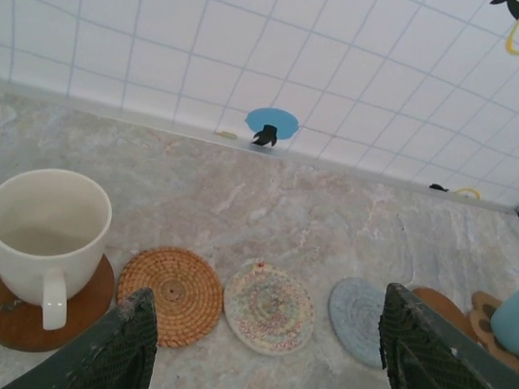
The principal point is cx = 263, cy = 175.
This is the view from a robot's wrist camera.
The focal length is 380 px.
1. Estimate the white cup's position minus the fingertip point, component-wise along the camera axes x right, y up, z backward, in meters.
(-0.182, -0.002, -0.221)
